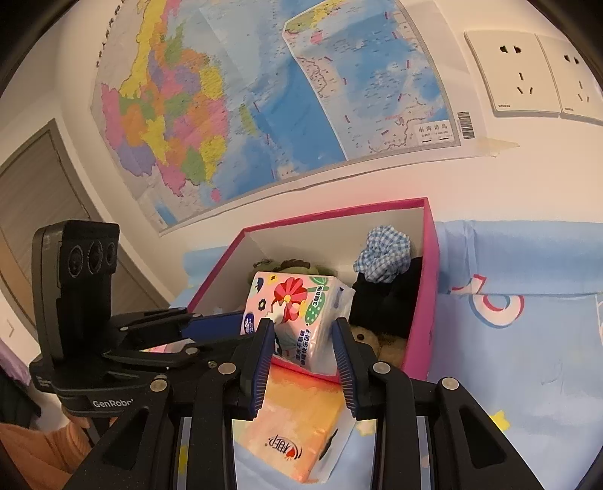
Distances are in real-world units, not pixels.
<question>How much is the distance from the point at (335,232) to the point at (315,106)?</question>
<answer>15.7cm</answer>
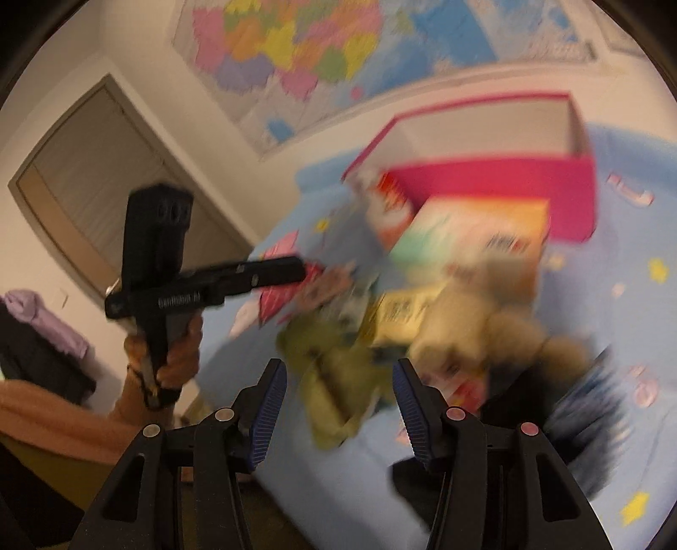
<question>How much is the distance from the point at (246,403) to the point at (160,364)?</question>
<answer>17.8cm</answer>
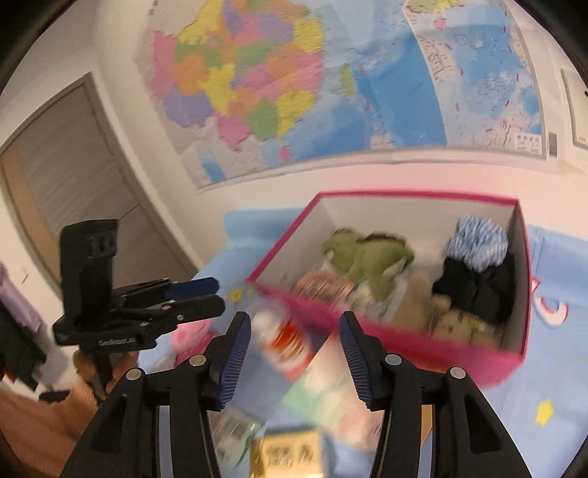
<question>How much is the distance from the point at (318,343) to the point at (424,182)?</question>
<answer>24.1cm</answer>
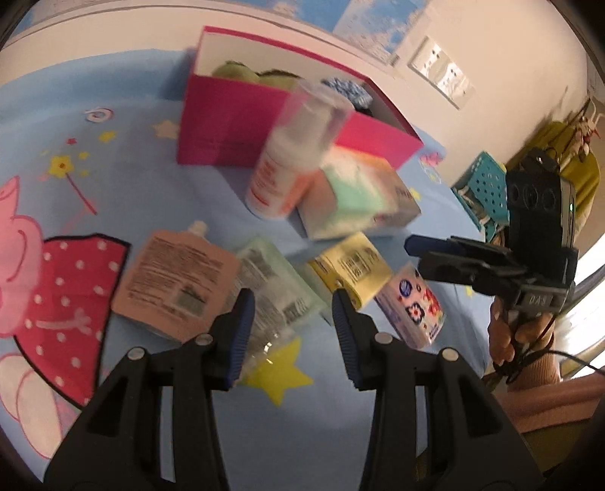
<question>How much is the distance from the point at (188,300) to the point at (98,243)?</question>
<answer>8.6cm</answer>
